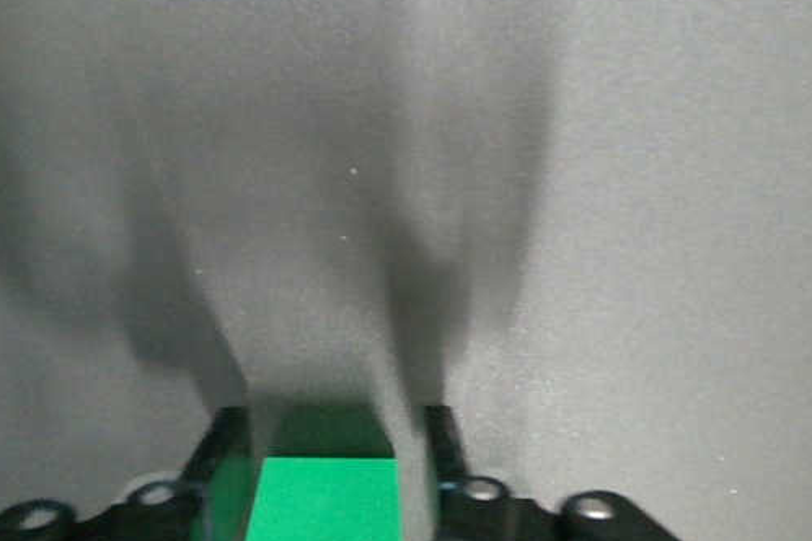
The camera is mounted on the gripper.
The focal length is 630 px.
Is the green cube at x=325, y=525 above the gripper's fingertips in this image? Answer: No
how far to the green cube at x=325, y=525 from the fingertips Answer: About 1.4 inches
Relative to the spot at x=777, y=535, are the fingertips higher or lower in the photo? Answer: Higher
